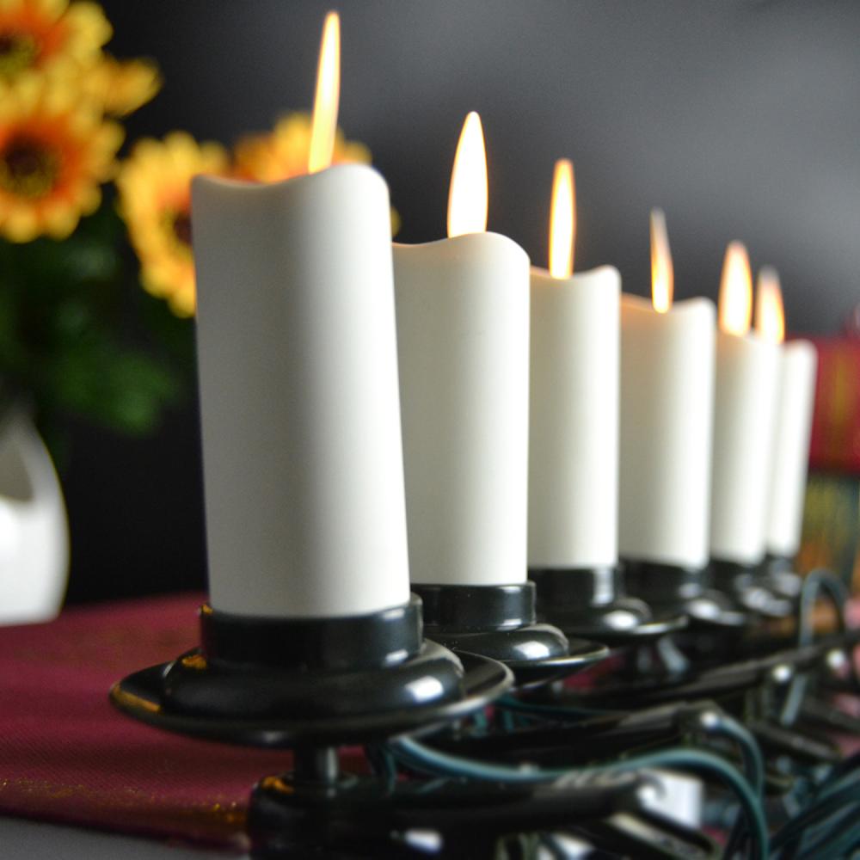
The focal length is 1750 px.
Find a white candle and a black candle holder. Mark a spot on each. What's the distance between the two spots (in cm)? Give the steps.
White candle: pixel (300, 393), depth: about 17.9 cm
Black candle holder: pixel (310, 681), depth: about 17.8 cm
Gap across the image: about 2.9 cm
Depth gap = 17.9 - 17.8 = 0.1 cm
Distance = sqrt(gap across the image^2 + depth gap^2) = sqrt(2.9^2 + 0.1^2) = 2.9 cm
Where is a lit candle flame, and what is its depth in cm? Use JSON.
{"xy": [325, 96], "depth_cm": 20.4}
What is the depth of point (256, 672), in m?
0.180
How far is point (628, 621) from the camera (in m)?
0.240
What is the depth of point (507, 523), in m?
0.213
